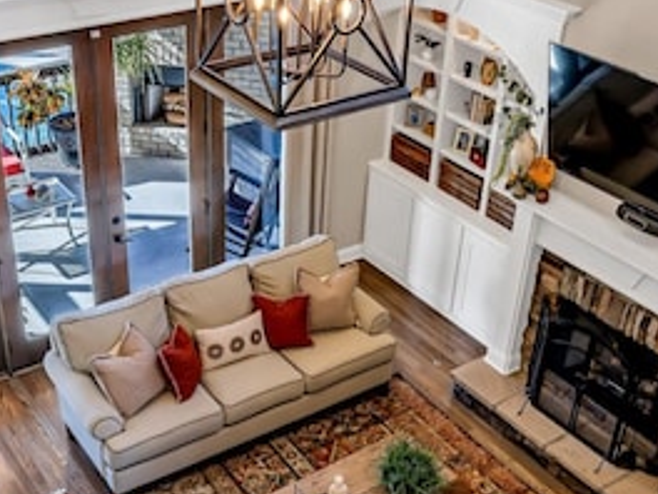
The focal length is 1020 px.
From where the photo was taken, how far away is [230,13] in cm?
326

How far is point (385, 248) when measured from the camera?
809cm

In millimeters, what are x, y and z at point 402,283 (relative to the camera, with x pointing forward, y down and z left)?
(8031, 285, -571)

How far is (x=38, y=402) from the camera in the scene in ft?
21.7

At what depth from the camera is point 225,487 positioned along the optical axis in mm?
5998

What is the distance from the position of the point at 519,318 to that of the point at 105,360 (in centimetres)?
273

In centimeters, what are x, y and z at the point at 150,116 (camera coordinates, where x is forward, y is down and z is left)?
(679, -88, 120)

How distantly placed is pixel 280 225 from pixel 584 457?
2.84m

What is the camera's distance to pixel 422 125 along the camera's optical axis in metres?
7.63

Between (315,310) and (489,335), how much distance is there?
143 cm

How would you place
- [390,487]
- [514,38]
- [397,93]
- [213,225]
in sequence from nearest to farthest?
[397,93]
[390,487]
[514,38]
[213,225]

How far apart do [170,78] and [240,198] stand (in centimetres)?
119

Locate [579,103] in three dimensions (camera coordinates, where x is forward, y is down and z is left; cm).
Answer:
(583, -81, -140)

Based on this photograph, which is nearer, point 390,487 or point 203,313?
point 390,487

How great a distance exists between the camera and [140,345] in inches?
232

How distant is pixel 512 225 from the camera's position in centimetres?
697

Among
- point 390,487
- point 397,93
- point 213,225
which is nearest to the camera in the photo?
point 397,93

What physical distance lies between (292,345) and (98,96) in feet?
6.61

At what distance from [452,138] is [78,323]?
3.07m

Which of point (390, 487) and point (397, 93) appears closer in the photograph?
point (397, 93)

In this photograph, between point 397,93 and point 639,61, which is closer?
point 397,93

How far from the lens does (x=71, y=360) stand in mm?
5927

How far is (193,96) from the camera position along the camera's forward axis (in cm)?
684
